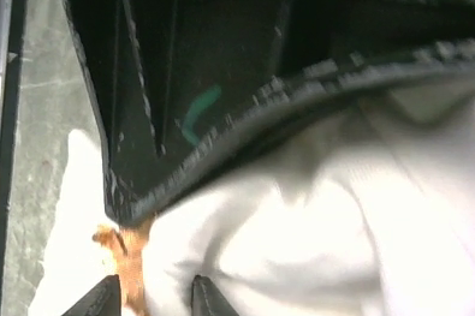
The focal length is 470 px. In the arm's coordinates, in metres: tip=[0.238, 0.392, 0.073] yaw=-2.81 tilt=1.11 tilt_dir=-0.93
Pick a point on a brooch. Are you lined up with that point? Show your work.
Brooch: pixel (132, 270)
Going straight down, the gripper lands at: (155, 286)
Gap right in the picture ≈ -0.013 m
Gap up in the picture ≈ 0.006 m
Picture right, in the arm's axes = (cos(yaw), sin(yaw)) = (cos(-2.81), sin(-2.81)) = (-0.946, -0.326)
Picture up, in the arm's axes = (-sin(yaw), cos(yaw)) = (0.326, -0.946)
Move = gap right × picture right + gap up × picture up = -0.013 × (-0.946, -0.326) + 0.006 × (0.326, -0.946) = (0.014, -0.001) m
New position = tip + move = (0.238, 0.392) + (0.014, -0.001) = (0.252, 0.391) m
Distance to move = √(0.014² + (-0.001)²) = 0.014 m
Lined up (within 0.02 m)? 0.014 < 0.02, so yes
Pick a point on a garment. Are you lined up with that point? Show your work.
Garment: pixel (307, 244)
Going straight down, the gripper lands at: (155, 286)
Gap right in the picture ≈ 0.053 m
Gap up in the picture ≈ 0.008 m
Picture right, in the arm's axes = (cos(yaw), sin(yaw)) = (cos(-2.81), sin(-2.81)) = (-0.946, -0.326)
Picture up, in the arm's axes = (-sin(yaw), cos(yaw)) = (0.326, -0.946)
Move = gap right × picture right + gap up × picture up = 0.053 × (-0.946, -0.326) + 0.008 × (0.326, -0.946) = (-0.048, -0.025) m
New position = tip + move = (0.238, 0.392) + (-0.048, -0.025) = (0.190, 0.367) m
Distance to move = √((-0.048)² + (-0.025)²) = 0.054 m
Lined up (within 0.02 m)? 0.054 ≥ 0.02, so no
